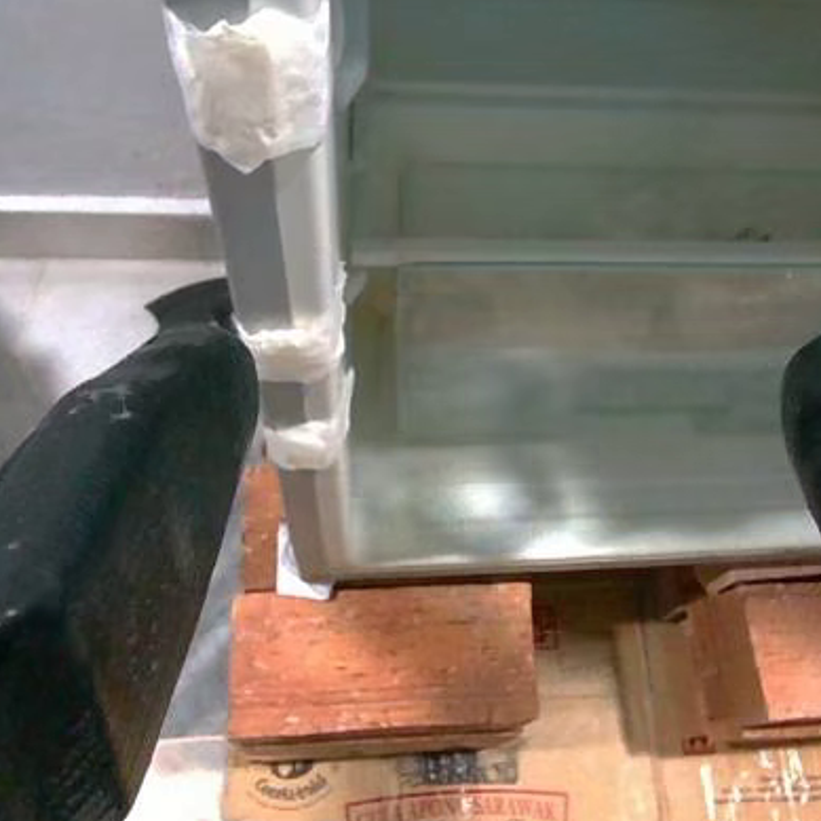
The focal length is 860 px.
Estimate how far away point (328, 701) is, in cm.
54.8
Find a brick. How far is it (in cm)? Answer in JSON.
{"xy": [383, 657], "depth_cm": 56.4}
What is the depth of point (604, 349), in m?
0.503
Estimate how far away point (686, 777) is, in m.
0.713
